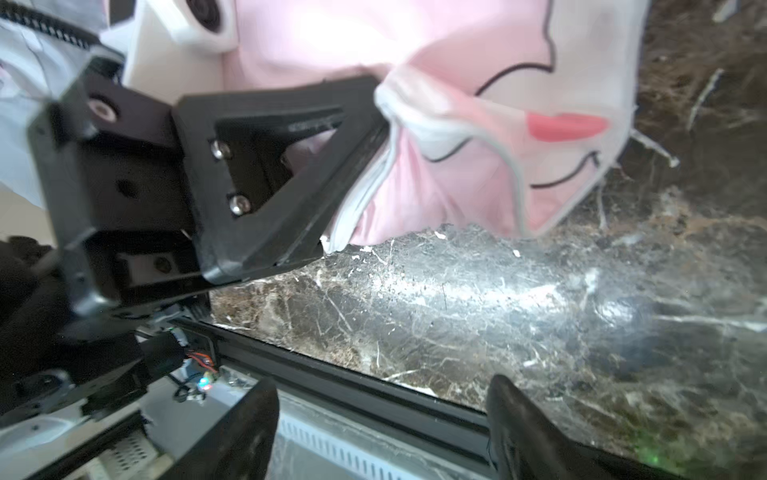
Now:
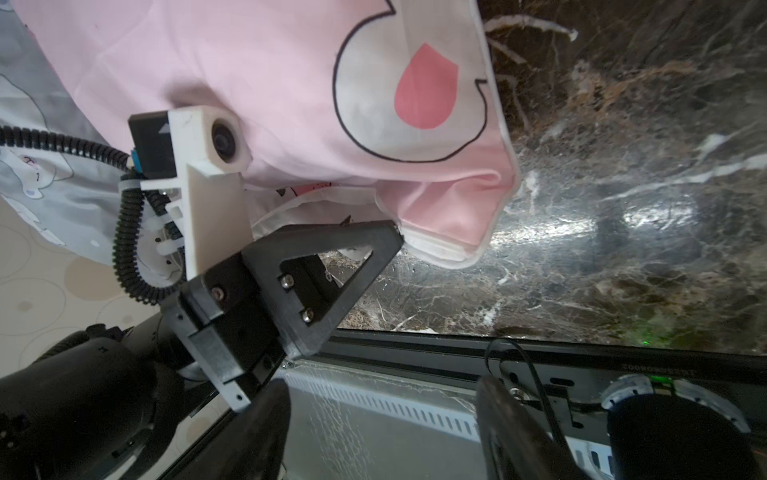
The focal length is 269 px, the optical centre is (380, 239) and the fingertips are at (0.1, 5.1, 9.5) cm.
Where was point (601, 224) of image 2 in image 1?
[649, 339]
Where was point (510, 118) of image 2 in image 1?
[588, 212]
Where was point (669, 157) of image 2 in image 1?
[732, 299]
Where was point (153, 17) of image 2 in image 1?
out of view
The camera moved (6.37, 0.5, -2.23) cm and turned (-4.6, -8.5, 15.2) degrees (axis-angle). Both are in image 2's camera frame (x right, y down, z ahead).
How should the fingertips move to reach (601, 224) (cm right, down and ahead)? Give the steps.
Match in image 1: (649, 339)
Lens distortion: small
Without the rotation = (649, 339) rotated by (4.6, 8.5, -15.2) degrees = (756, 240)
Shift in x = 756 − 601 = 155 px
Pixels from centre = 756 − 380 = 376 px
Depth = (focal length × move right − pixels from centre × move ahead) / shift = (269 × 6.37 − 376 × (-2.23)) / 155 = (1713.53 − (-838.48)) / 155 = 2552.01 / 155 = 16.5 cm
Right of the camera = (x − centre x) × depth / focal length = (601 − 380) × 16.5 / 269 = 13.6 cm
Down from the camera = (y − centre y) × depth / focal length = (224 − 239) × 16.5 / 269 = -0.9 cm
From the fingertips = (right, down, depth) − fingertips = (13.6, -0.9, 16.5) − (0.1, 5.1, 9.5) = (13.5, -6.0, 7.0) cm
Between the fingers? no
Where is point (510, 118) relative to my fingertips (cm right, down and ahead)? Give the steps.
Match in image 1: (588, 212)
Lens distortion: small
Without the rotation = (588, 212) rotated by (4.6, 8.5, -15.2) degrees = (645, 116)
Shift in x = 645 − 510 = 135 px
Pixels from centre = 645 − 380 = 265 px
Depth = (focal length × move right − pixels from centre × move ahead) / shift = (269 × 6.37 − 265 × (-2.23)) / 135 = (1713.53 − (-590.95)) / 135 = 2304.48 / 135 = 17.1 cm
Right of the camera ≈ 8.2 cm
Down from the camera ≈ -7.1 cm
From the fingertips = (right, down, depth) − fingertips = (8.2, -7.1, 17.1) − (0.1, 5.1, 9.5) = (8.1, -12.2, 7.6) cm
Between the fingers? no
